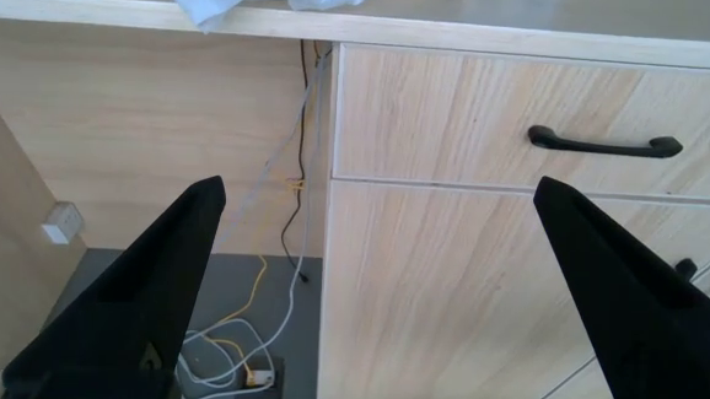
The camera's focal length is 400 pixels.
What distance is point <21, 181> from the camera at?
A. 173.7 centimeters
B. 693.2 centimeters
C. 347.0 centimeters
D. 87.0 centimeters
-> D. 87.0 centimeters
What distance is point <222, 274> from the camera at?
A. 63.0 centimeters
B. 107.8 centimeters
C. 36.9 centimeters
-> B. 107.8 centimeters
What distance is point <254, 359> from the camera at?
A. 164.6 centimeters
B. 94.4 centimeters
C. 287.0 centimeters
-> B. 94.4 centimeters
What distance is point <226, 307> from the camera at?
A. 204.3 centimeters
B. 102.1 centimeters
-> B. 102.1 centimeters
What distance is point <382, 124> from the camera at?
A. 6.4 centimeters
B. 13.6 centimeters
C. 28.8 centimeters
-> C. 28.8 centimeters
